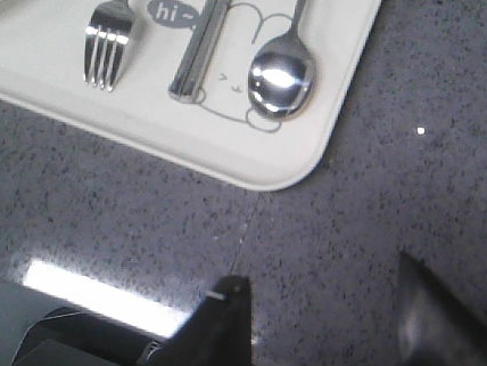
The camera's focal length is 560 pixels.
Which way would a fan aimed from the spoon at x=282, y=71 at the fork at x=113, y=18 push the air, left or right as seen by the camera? left
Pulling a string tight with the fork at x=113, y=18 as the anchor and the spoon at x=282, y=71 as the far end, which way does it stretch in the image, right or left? right
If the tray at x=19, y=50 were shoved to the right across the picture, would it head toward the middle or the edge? the middle
